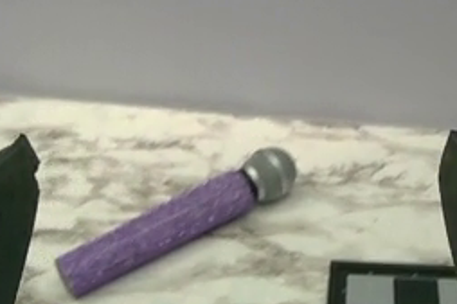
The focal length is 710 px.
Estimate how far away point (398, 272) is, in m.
0.573
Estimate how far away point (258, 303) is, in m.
0.582
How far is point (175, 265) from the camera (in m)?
0.627
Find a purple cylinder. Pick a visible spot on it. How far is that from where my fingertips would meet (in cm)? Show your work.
Where the fingertips would meet: at (236, 162), depth ≈ 14.9 cm
Purple cylinder: at (218, 200), depth ≈ 65.1 cm
Forward = object depth - fingertip depth = 65.1 - 14.9 = 50.2 cm
Right of the fingertips ≈ -3.7 cm
Down from the fingertips ≈ 10.2 cm
Distance = sqrt(forward^2 + right^2 + down^2) = sqrt(50.2^2 + (-3.7)^2 + 10.2^2) = 51.4 cm
